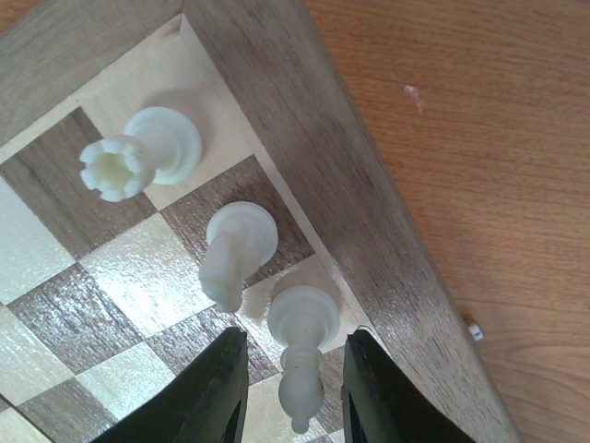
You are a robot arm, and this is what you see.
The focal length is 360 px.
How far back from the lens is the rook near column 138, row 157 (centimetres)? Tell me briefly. The distance between the lens and the rook near column 138, row 157 is 6.2 cm.
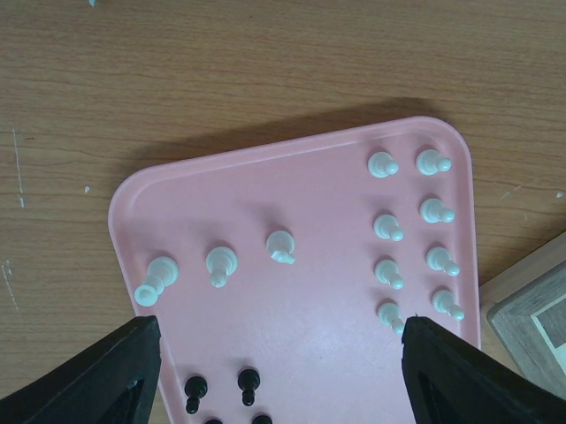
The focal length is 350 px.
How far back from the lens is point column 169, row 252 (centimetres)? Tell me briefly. The distance between the lens and point column 169, row 252 is 22.0 cm.
